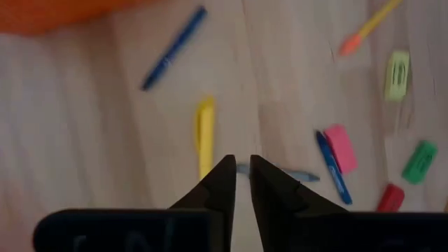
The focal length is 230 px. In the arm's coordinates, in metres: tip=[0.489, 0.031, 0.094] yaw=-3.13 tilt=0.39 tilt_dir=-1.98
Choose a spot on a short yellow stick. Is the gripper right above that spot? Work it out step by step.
Short yellow stick: pixel (204, 133)
Going straight down, the gripper lands at: (219, 149)
Error right in the image ≈ -0.014 m
Error up in the image ≈ 0.015 m
Image right, in the arm's axes = (cos(yaw), sin(yaw)) = (cos(-3.13), sin(-3.13)) = (-1.000, -0.012)
Image up, in the arm's axes = (-sin(yaw), cos(yaw)) = (0.012, -1.000)
Move = error right * image right + error up * image up = -0.014 * (-1.000, -0.012) + 0.015 * (0.012, -1.000) = (0.014, -0.015) m
Target = tip + move = (0.489, 0.031) + (0.014, -0.015) = (0.503, 0.016) m
Distance to move = sqrt(0.014^2 + (-0.015)^2) = 0.021 m
Lined up (within 0.02 m)? 0.021 >= 0.02, so no
